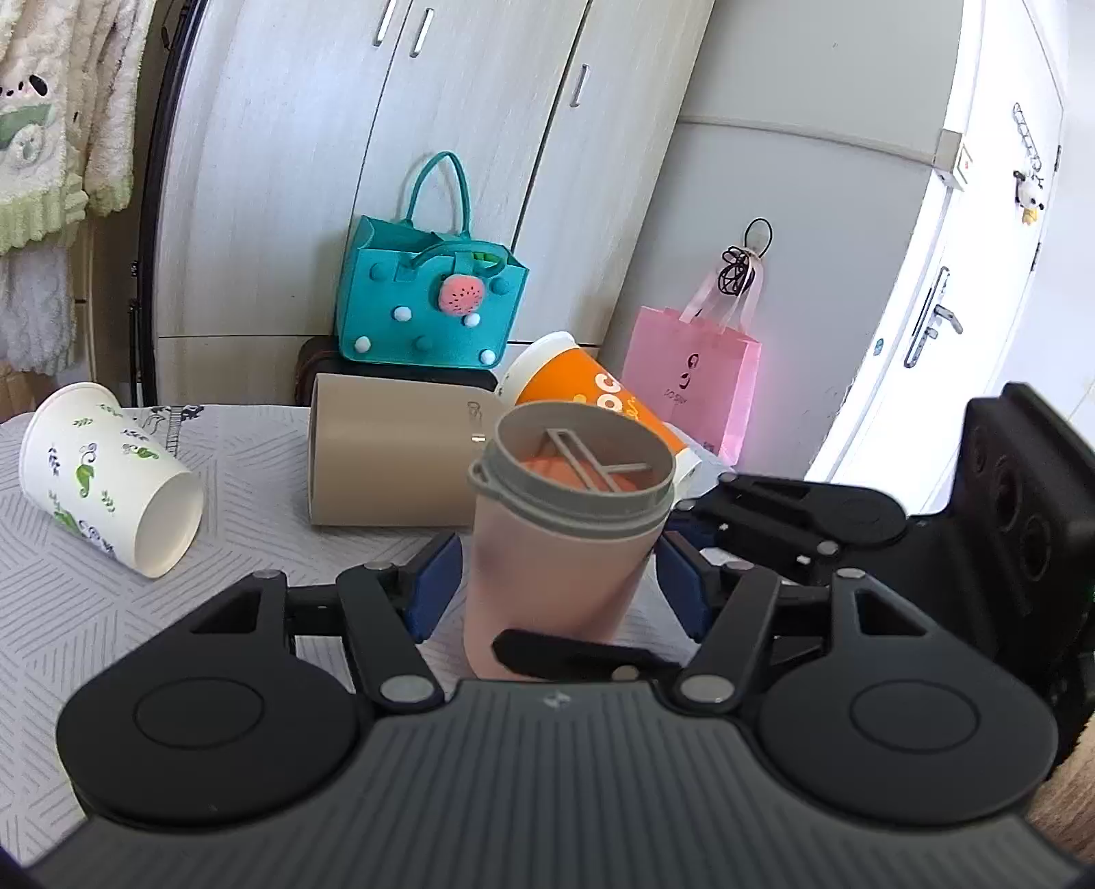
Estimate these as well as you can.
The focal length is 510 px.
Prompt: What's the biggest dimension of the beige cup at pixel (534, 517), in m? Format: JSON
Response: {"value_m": 0.080}

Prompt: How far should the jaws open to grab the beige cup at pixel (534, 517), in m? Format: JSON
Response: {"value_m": 0.057}

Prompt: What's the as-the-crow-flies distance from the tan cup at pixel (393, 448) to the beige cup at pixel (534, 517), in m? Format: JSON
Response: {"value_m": 0.107}

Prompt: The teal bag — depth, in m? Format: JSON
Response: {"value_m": 0.757}

